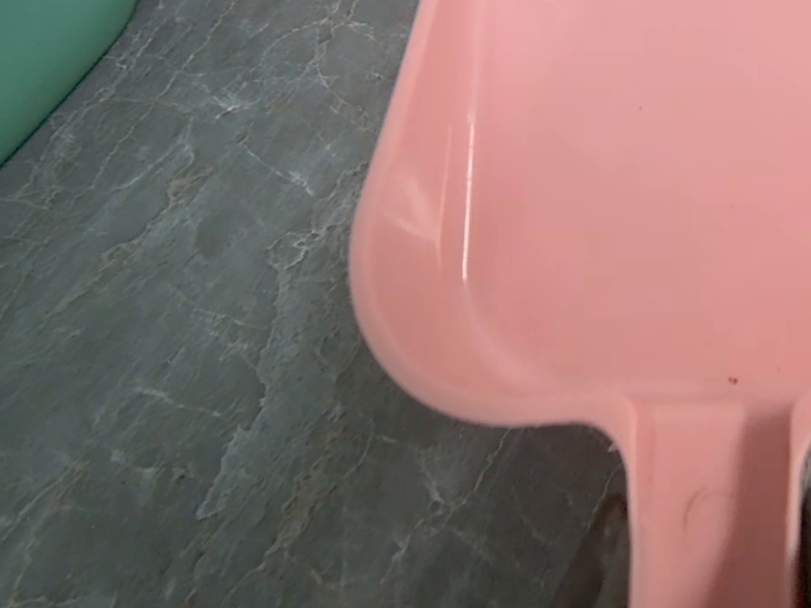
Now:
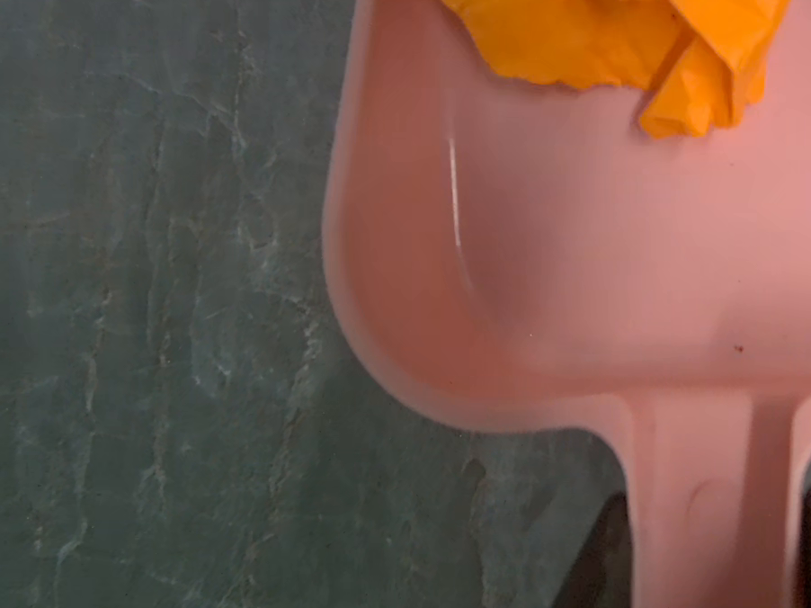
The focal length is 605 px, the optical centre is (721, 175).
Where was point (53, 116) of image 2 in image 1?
out of view
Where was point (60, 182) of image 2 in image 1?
out of view
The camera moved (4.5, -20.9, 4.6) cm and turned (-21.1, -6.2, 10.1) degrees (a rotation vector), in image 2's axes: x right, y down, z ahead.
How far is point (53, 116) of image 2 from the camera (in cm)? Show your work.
Match in image 1: out of view, so can't triangulate
Estimated depth ≈ 16.2 cm
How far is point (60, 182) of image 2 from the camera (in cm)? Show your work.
Match in image 1: out of view, so can't triangulate
Estimated depth ≈ 16.0 cm
